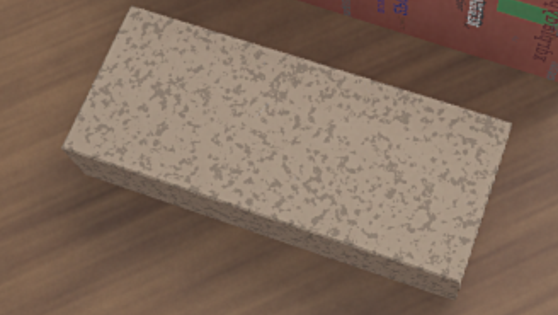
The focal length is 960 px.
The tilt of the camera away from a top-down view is 21°.
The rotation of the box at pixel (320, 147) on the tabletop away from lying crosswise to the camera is 21°.
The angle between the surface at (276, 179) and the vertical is 90°.
